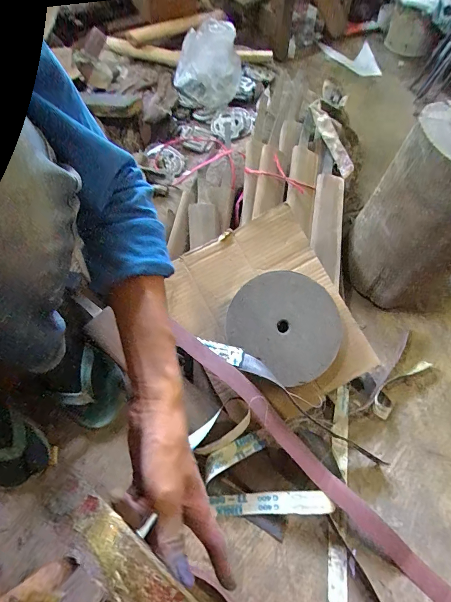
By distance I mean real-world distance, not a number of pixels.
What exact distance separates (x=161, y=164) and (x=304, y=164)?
11.71 inches

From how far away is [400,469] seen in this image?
1.865 ft

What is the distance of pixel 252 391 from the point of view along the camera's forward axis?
1.704 ft

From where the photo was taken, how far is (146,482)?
0.26 m

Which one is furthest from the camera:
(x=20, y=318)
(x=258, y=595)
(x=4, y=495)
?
(x=4, y=495)

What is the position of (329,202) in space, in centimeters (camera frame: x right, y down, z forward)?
(20.6, -19.5, 68.1)

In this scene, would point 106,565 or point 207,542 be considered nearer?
point 106,565

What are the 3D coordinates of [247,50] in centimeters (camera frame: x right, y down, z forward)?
(6.1, -69.3, 95.2)

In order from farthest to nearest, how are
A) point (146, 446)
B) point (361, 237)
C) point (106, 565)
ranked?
point (361, 237)
point (146, 446)
point (106, 565)

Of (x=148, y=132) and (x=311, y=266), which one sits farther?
(x=148, y=132)

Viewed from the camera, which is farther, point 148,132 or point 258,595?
point 148,132

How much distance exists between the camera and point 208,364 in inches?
21.71

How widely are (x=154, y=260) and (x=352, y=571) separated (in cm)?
52.6

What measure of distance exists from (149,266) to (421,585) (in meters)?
0.59

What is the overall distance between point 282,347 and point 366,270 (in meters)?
0.24

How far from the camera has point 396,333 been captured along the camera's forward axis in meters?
0.67

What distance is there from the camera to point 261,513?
1.709 ft

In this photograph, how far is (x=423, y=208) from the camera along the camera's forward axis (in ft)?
1.77

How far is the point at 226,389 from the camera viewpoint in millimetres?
575

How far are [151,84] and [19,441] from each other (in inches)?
31.86

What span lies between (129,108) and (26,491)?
29.46 inches

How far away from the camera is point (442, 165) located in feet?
1.60

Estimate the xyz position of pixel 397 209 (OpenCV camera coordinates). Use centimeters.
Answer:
(29.3, -15.6, 58.5)
